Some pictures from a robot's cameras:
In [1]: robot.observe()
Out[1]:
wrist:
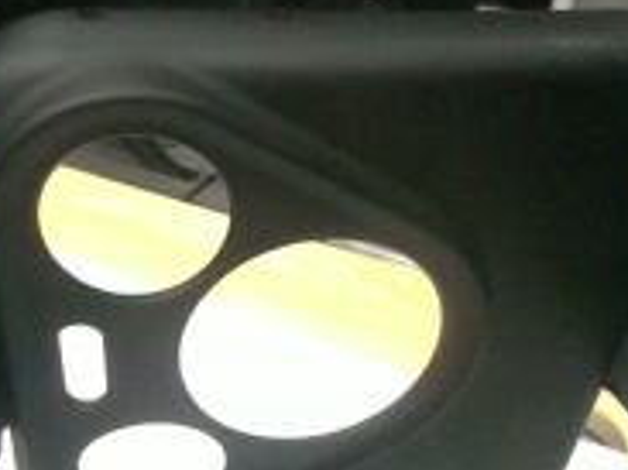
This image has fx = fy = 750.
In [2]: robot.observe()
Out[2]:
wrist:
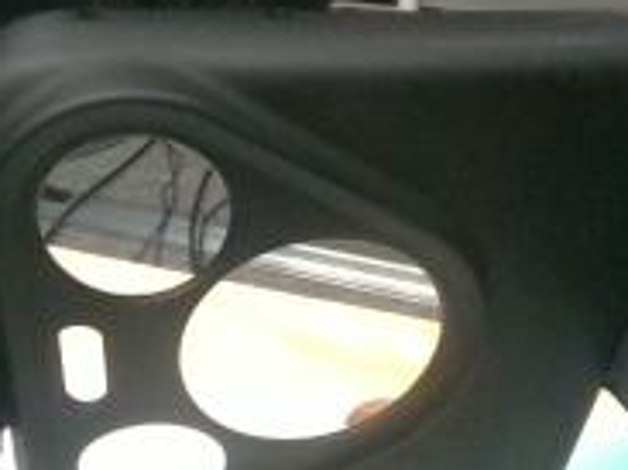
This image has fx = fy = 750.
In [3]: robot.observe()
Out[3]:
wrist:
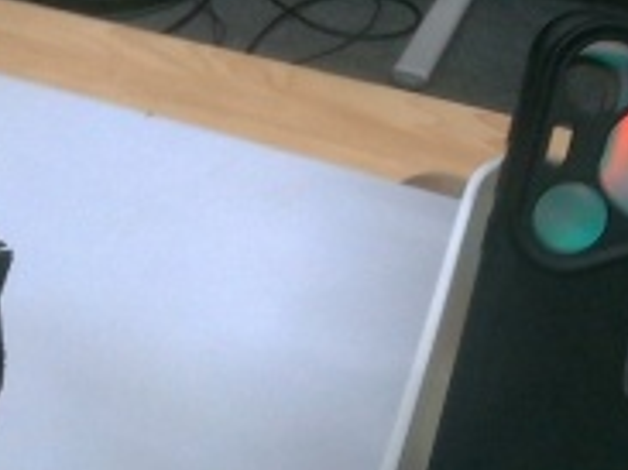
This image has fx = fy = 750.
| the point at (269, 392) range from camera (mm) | 271 |
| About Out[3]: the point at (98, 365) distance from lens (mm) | 274 |
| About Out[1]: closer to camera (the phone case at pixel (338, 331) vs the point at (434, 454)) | point at (434, 454) |
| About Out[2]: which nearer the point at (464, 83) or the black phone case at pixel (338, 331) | point at (464, 83) |
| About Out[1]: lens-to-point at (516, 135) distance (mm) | 74 |
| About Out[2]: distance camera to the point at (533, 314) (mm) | 85 |
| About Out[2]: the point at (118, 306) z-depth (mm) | 76 |
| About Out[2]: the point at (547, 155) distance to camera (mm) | 75 |
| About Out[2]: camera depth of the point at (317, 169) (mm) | 71 |
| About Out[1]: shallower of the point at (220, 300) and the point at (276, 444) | point at (276, 444) |
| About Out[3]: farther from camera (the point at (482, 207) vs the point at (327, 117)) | point at (327, 117) |
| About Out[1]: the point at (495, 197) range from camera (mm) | 77 |
